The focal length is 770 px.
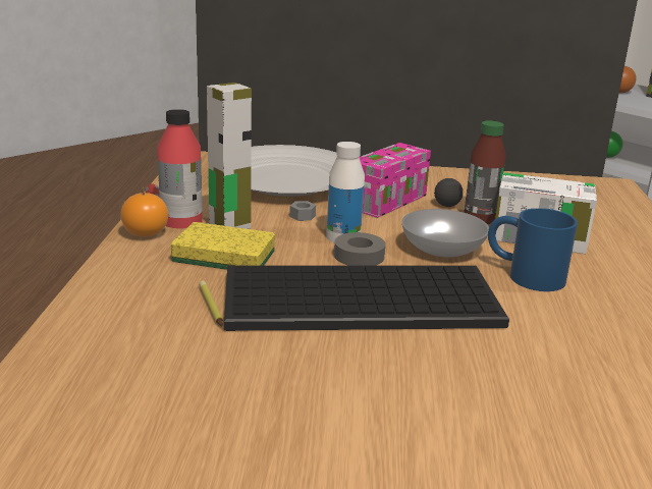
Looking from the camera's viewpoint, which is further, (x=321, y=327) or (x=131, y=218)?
(x=131, y=218)

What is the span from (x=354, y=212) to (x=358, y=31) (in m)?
0.573

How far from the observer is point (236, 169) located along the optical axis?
991 mm

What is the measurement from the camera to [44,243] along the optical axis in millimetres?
2810

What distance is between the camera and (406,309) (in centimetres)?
81.7

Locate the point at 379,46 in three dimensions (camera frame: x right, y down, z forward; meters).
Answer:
(0.101, -0.373, 1.446)

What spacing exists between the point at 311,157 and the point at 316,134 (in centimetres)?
23.7

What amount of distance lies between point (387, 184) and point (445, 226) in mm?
108

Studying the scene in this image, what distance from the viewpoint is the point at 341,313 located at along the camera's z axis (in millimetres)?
808

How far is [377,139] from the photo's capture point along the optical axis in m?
1.519

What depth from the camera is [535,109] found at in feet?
4.833

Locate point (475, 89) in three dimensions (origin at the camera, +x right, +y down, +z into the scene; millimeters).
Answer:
(285, -297, 1466)

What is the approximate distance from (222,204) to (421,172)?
12.73 inches

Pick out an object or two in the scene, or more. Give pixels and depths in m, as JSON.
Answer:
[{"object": "sponge", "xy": [222, 246], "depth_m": 0.923}, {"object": "pen", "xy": [211, 303], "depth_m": 0.829}, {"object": "bottle", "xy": [345, 192], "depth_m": 0.976}, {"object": "box", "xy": [393, 177], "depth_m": 1.097}]

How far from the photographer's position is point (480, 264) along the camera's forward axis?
96.8 cm

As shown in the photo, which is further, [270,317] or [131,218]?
[131,218]

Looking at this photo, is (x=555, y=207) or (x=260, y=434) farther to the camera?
(x=555, y=207)

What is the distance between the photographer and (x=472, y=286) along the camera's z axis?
87.2 cm
